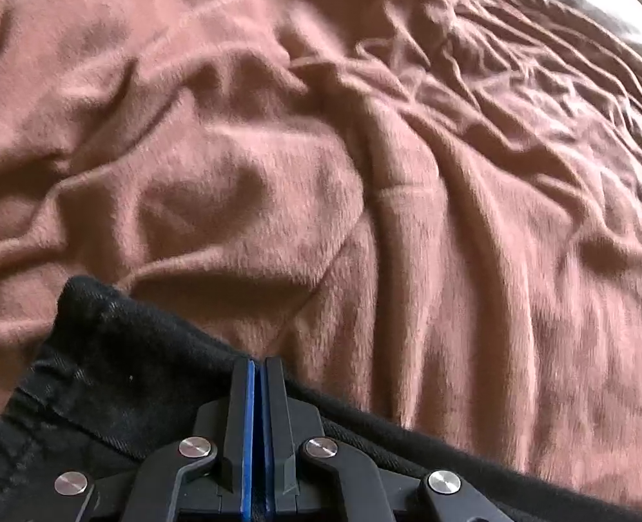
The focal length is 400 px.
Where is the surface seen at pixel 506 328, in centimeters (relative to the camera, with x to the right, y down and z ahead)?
(6.9, 2.4, 13.5)

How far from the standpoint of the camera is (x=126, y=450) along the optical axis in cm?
9.7

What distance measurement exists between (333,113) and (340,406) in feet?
0.418

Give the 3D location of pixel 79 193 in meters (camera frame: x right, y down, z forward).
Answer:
(-0.090, -0.026, 0.129)

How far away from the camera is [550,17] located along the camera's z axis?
0.349 m

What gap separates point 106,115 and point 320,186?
0.302 ft

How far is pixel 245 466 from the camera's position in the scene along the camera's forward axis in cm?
7.3

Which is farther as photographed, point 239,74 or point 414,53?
point 414,53

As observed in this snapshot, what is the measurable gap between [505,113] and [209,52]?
0.595ft

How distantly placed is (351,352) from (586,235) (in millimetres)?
138

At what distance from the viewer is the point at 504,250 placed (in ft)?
0.491

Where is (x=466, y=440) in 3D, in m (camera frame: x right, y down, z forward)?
(0.051, 0.059, 0.119)

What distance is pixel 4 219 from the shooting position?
4.88 inches

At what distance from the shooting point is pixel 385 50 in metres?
0.234

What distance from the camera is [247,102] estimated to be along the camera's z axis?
0.168 metres

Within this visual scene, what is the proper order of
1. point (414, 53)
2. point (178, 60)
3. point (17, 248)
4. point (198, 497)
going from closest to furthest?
point (198, 497)
point (17, 248)
point (178, 60)
point (414, 53)

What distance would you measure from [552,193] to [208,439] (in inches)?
7.81

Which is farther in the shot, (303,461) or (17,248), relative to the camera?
(17,248)

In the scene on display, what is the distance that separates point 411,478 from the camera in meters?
0.075

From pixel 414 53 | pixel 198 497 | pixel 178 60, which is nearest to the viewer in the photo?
pixel 198 497

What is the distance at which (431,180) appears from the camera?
0.535ft

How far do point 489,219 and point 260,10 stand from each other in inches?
7.32

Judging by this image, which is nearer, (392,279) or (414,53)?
(392,279)
